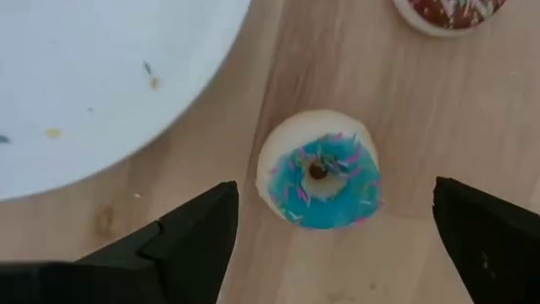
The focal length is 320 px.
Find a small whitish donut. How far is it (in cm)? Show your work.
Pixel: (317, 168)
Edge pixels: (312, 110), (322, 229)
Size in the image = √((322 − 312)² + (229 − 110)²) = 119 px
True size ≈ 4.7 cm
Distance from the camera = focal length × true size ÷ size in the image = 320 × 4.7 ÷ 119 = 12.6 cm
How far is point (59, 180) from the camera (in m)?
0.112
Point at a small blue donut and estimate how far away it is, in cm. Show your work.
Pixel: (339, 152)
Edge pixels: (278, 209), (374, 163)
Size in the image = √((374 − 278)² + (209 − 163)²) = 106 px
True size ≈ 4.2 cm
Distance from the camera = focal length × true size ÷ size in the image = 320 × 4.2 ÷ 106 = 12.7 cm
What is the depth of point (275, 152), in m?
0.127
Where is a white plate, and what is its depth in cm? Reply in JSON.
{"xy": [94, 11], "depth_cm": 11.1}
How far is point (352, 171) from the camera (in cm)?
12.6
